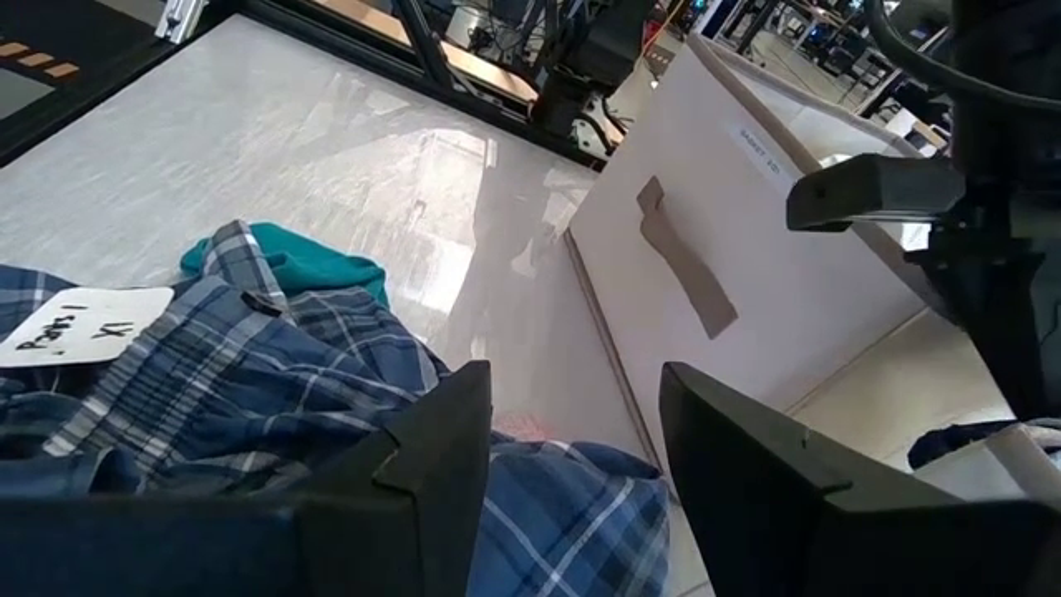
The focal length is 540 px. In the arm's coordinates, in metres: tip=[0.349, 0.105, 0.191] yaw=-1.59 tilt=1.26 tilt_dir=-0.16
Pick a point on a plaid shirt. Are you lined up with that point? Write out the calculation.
Plaid shirt: pixel (244, 390)
Where the gripper would land if lowered straight down: (548, 437)
Error right in the image ≈ -0.072 m
Error up in the image ≈ 0.027 m
Image right, in the arm's axes = (cos(yaw), sin(yaw)) = (cos(-1.59), sin(-1.59)) = (-0.019, -1.000)
Image up, in the arm's axes = (-sin(yaw), cos(yaw)) = (1.000, -0.019)
Move = error right × image right + error up × image up = -0.072 × (-0.019, -1.000) + 0.027 × (1.000, -0.019) = (0.028, 0.071) m
Goal = tip + move = (0.349, 0.105) + (0.028, 0.071) = (0.377, 0.176) m
Length of the move = √(0.028² + 0.071²) = 0.076 m
Lined up (within 0.02 m)? 0.076 ≥ 0.02, so no
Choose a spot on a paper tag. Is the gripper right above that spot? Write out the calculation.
Paper tag: pixel (90, 322)
Where the gripper would land if lowered straight down: (548, 437)
Error right in the image ≈ -0.122 m
Error up in the image ≈ 0.046 m
Image right, in the arm's axes = (cos(yaw), sin(yaw)) = (cos(-1.59), sin(-1.59)) = (-0.019, -1.000)
Image up, in the arm's axes = (-sin(yaw), cos(yaw)) = (1.000, -0.019)
Move = error right × image right + error up × image up = -0.122 × (-0.019, -1.000) + 0.046 × (1.000, -0.019) = (0.048, 0.121) m
Goal = tip + move = (0.349, 0.105) + (0.048, 0.121) = (0.397, 0.226) m
Length of the move = √(0.048² + 0.121²) = 0.130 m
Lined up (within 0.02 m)? 0.130 ≥ 0.02, so no
